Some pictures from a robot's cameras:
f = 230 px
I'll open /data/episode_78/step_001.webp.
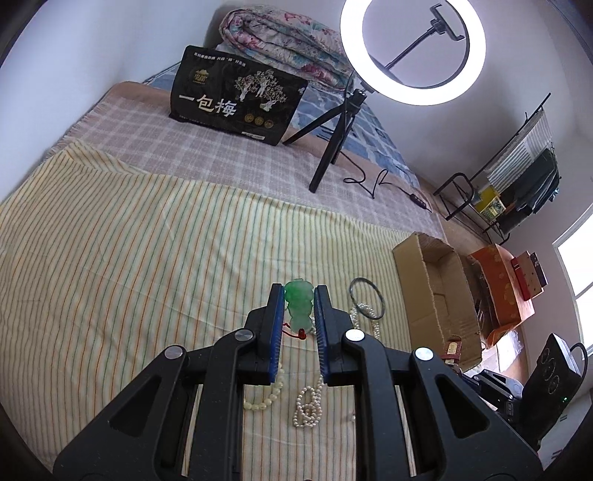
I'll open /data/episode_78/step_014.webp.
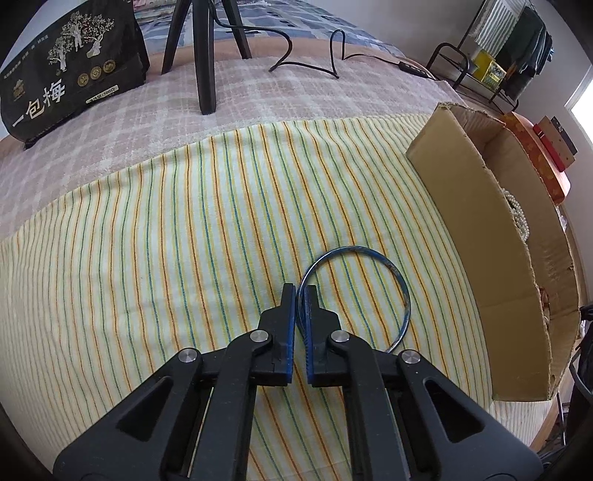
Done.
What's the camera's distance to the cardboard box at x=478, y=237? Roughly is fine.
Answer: Approximately 12 cm.
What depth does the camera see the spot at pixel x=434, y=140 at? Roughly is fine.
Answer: Its depth is about 14 cm.
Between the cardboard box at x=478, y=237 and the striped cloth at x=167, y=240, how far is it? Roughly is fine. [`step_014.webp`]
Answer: Somewhere around 20 cm.
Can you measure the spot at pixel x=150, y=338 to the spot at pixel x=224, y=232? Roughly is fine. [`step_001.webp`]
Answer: ~15 cm
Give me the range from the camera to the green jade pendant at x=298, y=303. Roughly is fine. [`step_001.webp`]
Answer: Roughly 12 cm from the viewpoint.
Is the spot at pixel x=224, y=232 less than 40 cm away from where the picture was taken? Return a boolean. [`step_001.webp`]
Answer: True
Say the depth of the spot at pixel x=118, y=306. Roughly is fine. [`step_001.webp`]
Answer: About 16 cm from the camera.
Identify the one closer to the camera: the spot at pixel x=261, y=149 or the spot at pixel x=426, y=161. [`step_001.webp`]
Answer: It's the spot at pixel x=261, y=149.
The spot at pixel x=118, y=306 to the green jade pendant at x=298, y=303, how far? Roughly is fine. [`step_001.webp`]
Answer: Approximately 18 cm.
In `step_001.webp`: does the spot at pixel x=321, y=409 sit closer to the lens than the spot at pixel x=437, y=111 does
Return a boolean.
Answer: True
